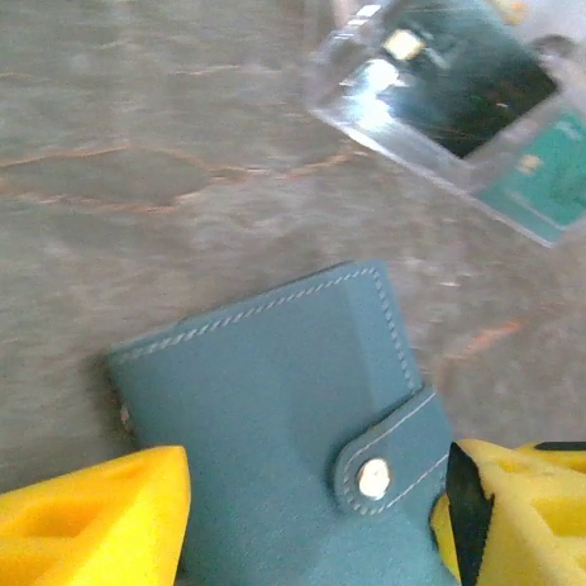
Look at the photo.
The gap between the jaw tips and the teal-blue cover @ (289, 386) is about 2.8cm.
